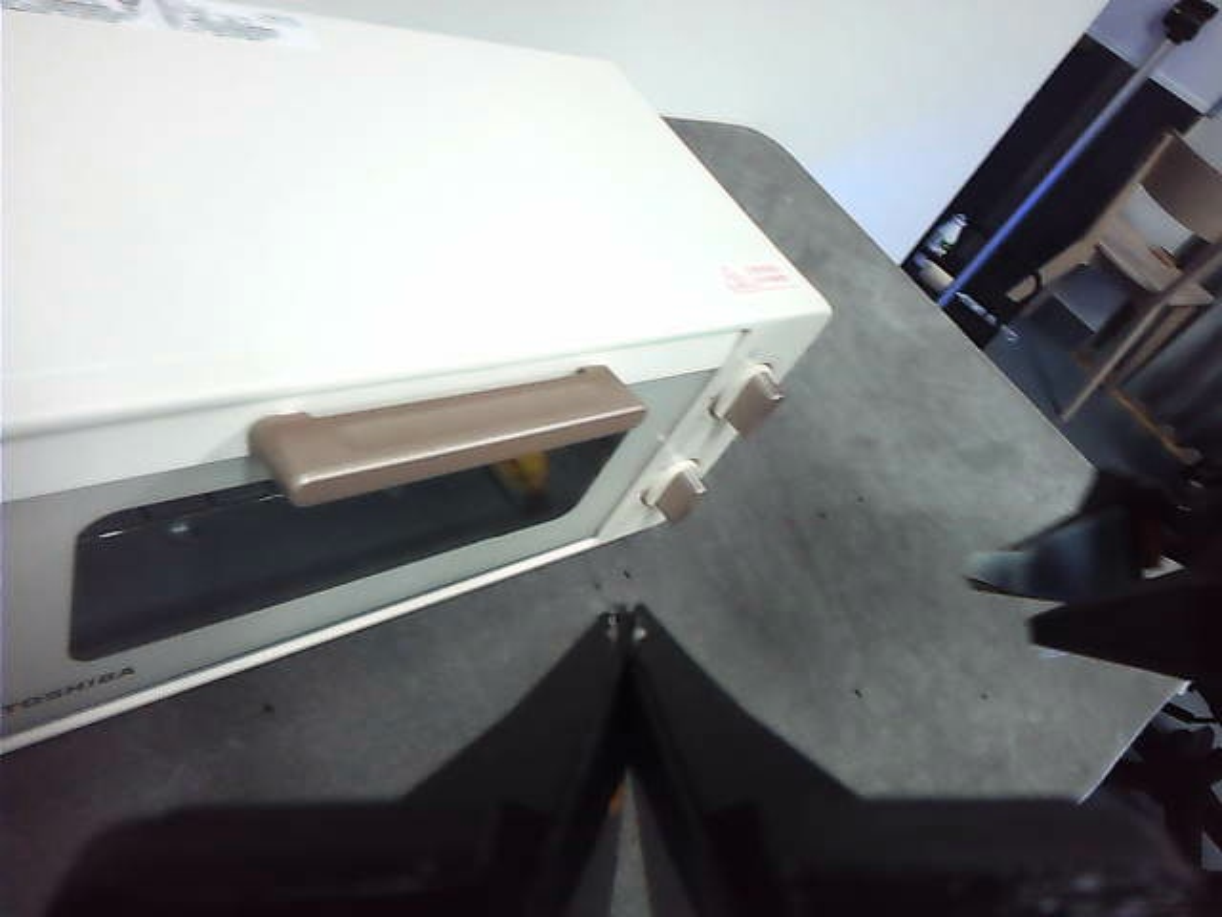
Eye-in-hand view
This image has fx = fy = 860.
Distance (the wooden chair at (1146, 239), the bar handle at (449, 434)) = 3.02 metres
